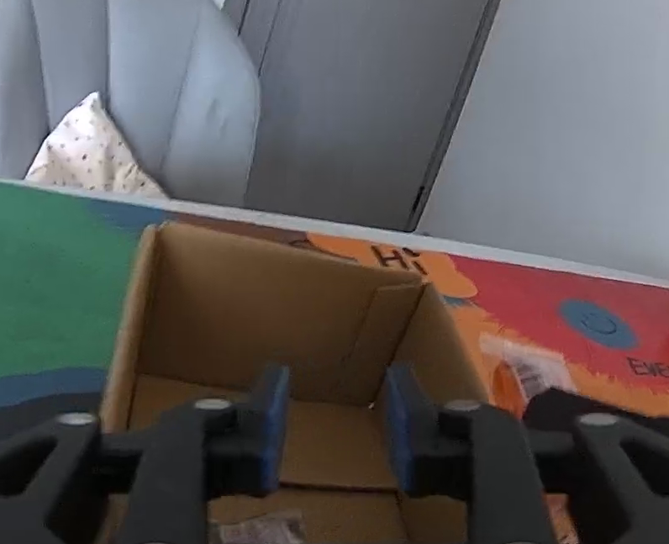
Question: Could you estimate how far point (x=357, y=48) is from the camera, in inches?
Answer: Seen from the camera, point (x=357, y=48) lies at a depth of 76 inches.

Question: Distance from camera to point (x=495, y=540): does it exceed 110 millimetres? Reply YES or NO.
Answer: NO.

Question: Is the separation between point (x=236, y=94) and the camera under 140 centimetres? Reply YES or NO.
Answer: YES.

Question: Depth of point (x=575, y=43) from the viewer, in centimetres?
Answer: Point (x=575, y=43) has a depth from the camera of 154 centimetres.

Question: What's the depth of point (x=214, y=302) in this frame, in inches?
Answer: The estimated depth of point (x=214, y=302) from the camera is 13 inches.

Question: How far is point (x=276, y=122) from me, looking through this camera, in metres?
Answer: The distance from the camera to point (x=276, y=122) is 2.01 metres.

